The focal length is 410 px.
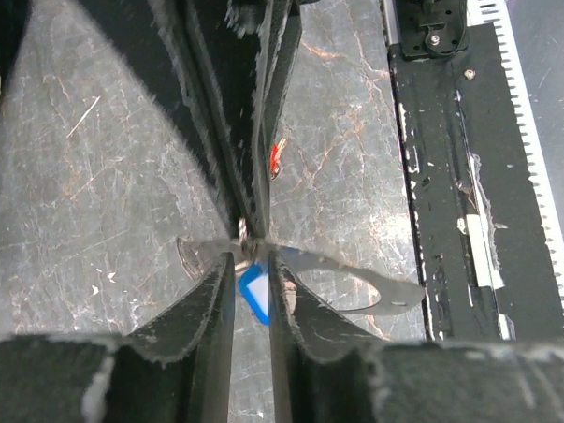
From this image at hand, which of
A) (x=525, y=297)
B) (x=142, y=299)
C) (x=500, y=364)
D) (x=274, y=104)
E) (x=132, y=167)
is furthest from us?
(x=132, y=167)

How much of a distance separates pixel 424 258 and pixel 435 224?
1.46 inches

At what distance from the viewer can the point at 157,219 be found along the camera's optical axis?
0.460 meters

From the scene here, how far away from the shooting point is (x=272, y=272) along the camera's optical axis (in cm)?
12.3

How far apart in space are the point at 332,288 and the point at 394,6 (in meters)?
0.337

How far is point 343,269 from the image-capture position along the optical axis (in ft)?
1.355

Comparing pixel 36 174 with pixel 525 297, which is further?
pixel 36 174

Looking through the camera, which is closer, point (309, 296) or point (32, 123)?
point (309, 296)

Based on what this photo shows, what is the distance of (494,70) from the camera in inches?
17.52

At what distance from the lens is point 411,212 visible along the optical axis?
1.389ft

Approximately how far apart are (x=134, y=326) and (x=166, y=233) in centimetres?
10.6

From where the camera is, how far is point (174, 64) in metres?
0.092

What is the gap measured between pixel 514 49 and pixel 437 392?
0.517 m

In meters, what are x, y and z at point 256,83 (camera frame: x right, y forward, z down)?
(-0.006, 0.097, -0.031)

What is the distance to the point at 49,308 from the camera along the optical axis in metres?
0.450

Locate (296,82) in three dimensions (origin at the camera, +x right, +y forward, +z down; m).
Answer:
(0.017, 0.481, -0.153)

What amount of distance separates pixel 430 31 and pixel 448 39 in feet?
0.070

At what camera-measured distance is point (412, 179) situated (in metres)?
0.428

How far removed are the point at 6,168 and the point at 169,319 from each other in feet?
1.815

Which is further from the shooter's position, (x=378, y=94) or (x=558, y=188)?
(x=378, y=94)

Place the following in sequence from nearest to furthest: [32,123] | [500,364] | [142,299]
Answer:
[500,364], [142,299], [32,123]

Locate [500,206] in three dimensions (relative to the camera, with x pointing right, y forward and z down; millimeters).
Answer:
(212, 407, -5)

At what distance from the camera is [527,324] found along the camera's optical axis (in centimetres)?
37.5
